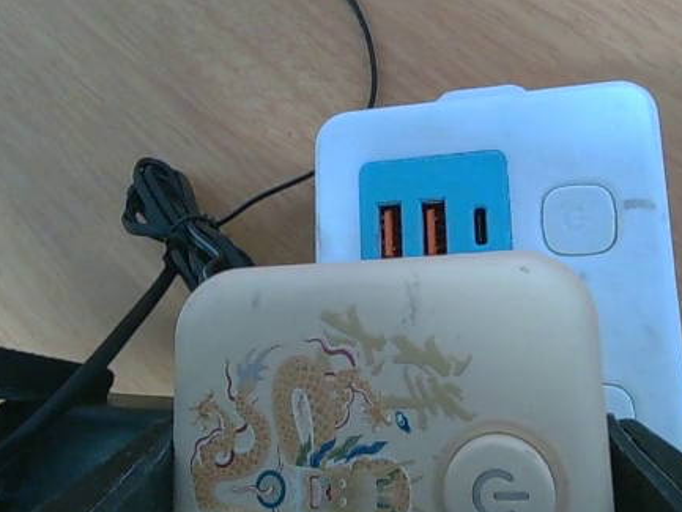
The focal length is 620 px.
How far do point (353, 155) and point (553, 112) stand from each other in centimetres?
4.6

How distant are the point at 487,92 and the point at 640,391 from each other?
8.3 centimetres

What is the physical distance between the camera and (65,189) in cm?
20.5

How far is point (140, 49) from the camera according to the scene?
20.4cm

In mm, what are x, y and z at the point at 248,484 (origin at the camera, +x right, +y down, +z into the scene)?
(-11, 28, 79)

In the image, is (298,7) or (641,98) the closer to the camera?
(641,98)

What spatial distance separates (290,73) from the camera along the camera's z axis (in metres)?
0.19

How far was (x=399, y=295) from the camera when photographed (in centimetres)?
7.7

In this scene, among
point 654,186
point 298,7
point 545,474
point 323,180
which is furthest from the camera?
point 298,7

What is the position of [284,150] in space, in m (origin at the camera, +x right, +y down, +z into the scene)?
(-0.016, -0.031, 0.183)

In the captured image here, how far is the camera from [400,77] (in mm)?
175

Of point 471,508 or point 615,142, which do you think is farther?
point 615,142

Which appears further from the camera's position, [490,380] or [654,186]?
[654,186]

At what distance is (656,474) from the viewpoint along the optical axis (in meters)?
0.07

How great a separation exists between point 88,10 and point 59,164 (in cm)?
5.4

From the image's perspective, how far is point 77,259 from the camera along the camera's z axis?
0.655 ft

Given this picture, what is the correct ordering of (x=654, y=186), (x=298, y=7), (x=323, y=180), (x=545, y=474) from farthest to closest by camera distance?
(x=298, y=7), (x=323, y=180), (x=654, y=186), (x=545, y=474)

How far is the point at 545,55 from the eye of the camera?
163mm

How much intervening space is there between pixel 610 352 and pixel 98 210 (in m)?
0.16

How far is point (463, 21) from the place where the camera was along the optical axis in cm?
17.2

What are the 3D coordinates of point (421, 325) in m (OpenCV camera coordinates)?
(0.010, 0.008, 0.075)

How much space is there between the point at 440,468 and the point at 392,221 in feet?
0.25

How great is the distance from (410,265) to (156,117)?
145 mm
